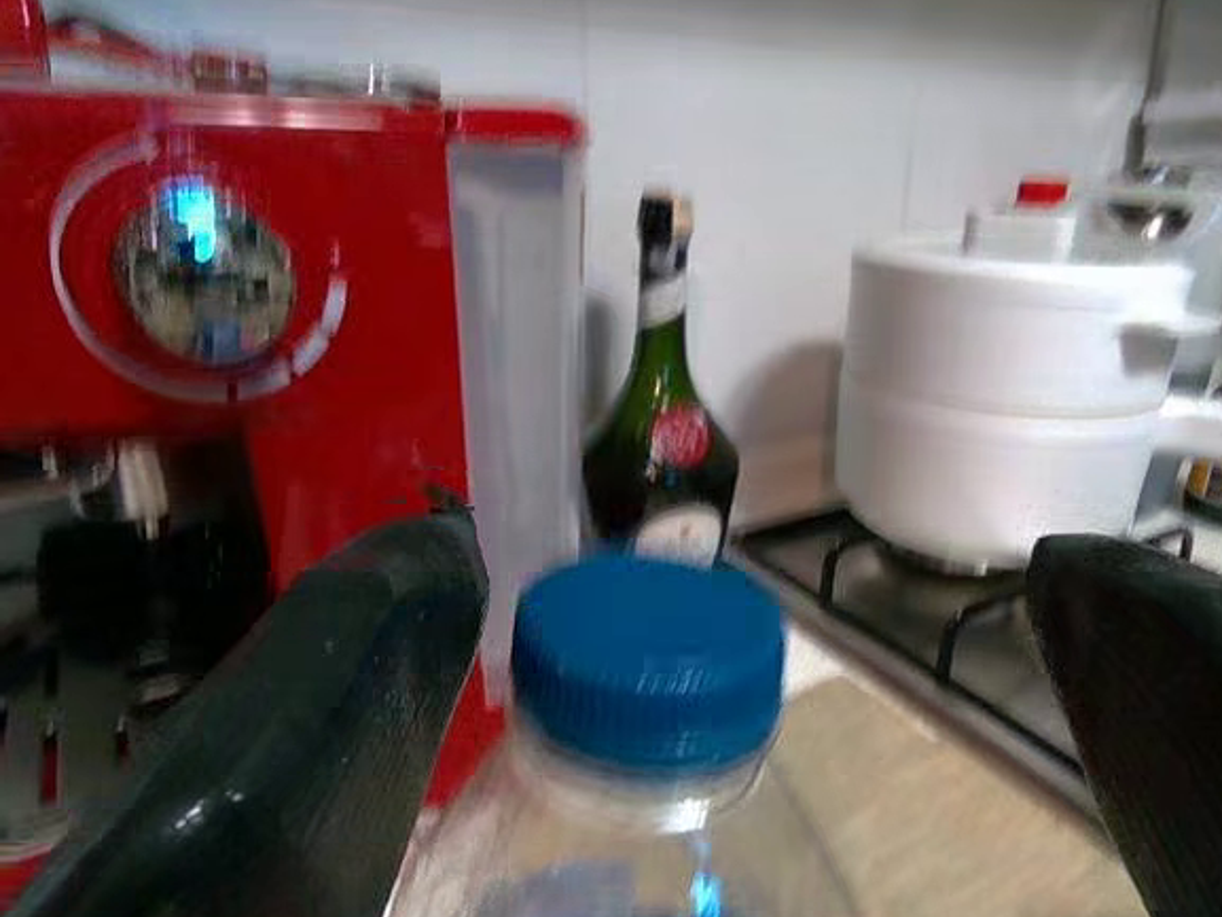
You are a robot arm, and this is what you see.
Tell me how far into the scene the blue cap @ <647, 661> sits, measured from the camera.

By my estimate, the blue cap @ <647, 661> is 0.085 metres from the camera.

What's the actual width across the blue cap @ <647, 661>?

To grasp the blue cap @ <647, 661>, the gripper must open about 0.028 metres.

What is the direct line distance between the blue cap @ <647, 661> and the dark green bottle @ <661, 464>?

The distance separating the blue cap @ <647, 661> and the dark green bottle @ <661, 464> is roughly 0.389 metres.

